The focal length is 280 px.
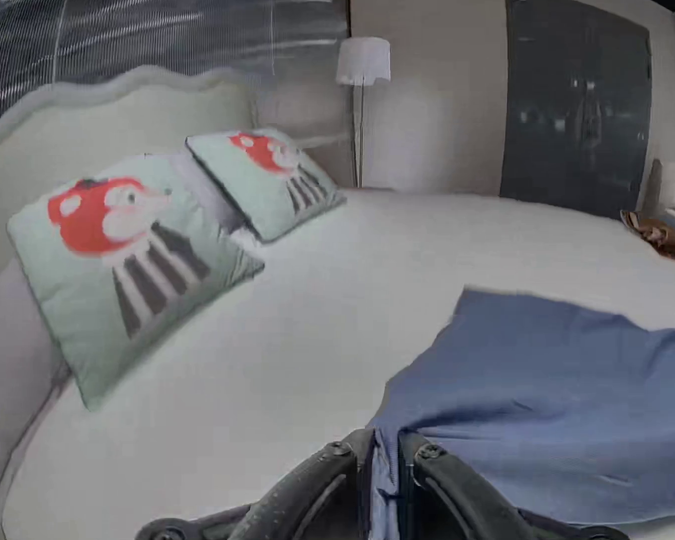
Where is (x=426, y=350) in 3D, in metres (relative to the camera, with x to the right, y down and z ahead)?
(0.103, 0.093, 0.310)

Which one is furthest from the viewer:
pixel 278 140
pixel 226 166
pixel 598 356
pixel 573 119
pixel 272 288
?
pixel 573 119

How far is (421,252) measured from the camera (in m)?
0.563

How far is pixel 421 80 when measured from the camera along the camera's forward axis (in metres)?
2.115

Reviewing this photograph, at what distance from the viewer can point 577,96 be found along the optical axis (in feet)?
5.125

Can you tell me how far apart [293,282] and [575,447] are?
0.474m

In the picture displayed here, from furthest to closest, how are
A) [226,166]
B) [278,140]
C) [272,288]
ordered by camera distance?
[278,140] > [226,166] > [272,288]

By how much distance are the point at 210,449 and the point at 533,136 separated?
9.311 ft

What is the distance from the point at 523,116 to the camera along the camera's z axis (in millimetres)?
1892

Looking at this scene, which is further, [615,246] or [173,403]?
[615,246]

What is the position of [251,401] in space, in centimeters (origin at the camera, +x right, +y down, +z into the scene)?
(-9.9, 13.9, 28.1)

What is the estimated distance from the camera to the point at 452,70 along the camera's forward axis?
1964mm

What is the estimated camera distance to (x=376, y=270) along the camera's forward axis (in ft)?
1.678

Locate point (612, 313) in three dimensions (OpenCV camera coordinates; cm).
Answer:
(42.4, 5.1, 29.4)

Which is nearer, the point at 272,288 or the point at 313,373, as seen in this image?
the point at 313,373

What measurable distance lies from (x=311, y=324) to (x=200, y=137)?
0.697 metres

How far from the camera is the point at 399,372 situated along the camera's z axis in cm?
28.7

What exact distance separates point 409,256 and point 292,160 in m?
0.543

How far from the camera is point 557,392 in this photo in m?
0.196

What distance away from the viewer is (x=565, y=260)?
0.479m

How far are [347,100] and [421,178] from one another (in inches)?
39.39

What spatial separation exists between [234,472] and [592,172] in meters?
3.063

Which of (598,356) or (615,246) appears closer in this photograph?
(598,356)
